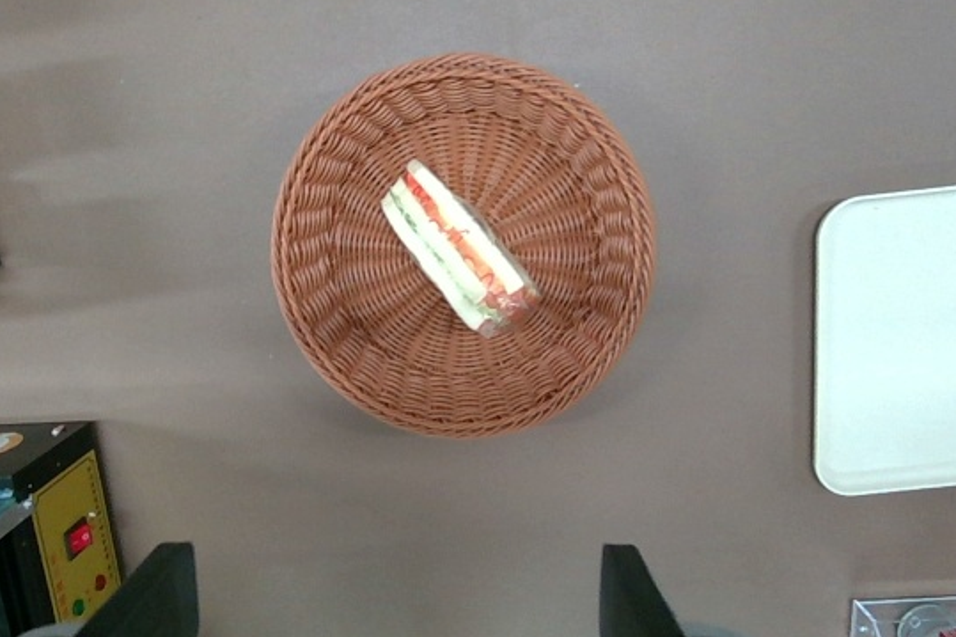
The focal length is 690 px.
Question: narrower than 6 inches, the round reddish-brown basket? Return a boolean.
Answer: False

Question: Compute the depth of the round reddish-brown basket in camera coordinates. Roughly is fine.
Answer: 23 inches

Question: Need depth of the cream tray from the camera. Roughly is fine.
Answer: 23 inches

